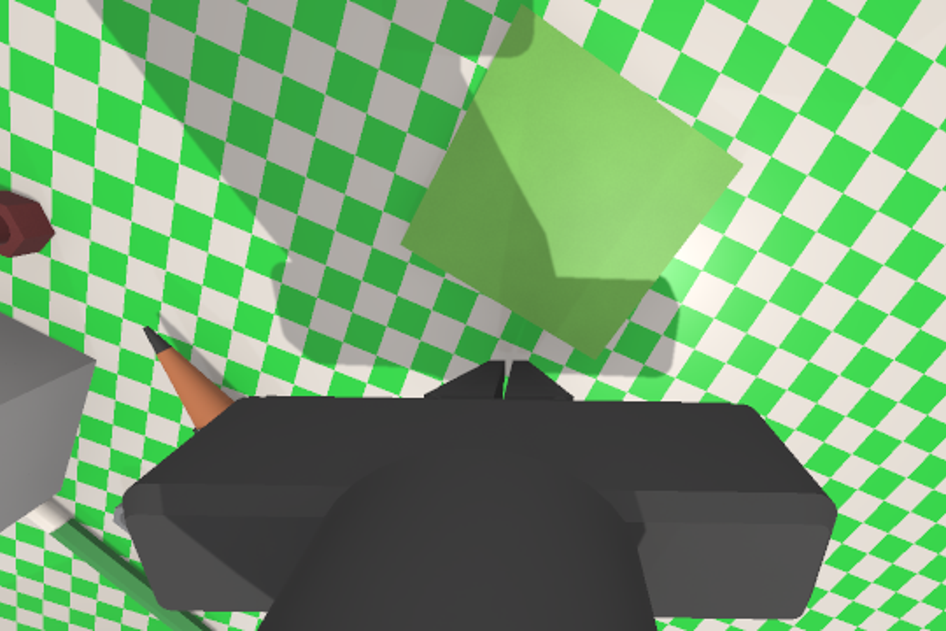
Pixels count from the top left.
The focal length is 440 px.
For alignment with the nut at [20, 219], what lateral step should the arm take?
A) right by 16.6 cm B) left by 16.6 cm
B
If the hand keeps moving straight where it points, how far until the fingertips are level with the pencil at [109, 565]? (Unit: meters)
0.006 m
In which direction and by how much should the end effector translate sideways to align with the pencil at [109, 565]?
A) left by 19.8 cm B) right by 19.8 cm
A
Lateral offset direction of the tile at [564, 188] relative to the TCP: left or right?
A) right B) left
A
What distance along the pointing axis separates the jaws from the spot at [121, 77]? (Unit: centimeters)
0.6 cm
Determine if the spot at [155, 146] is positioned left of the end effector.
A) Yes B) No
A
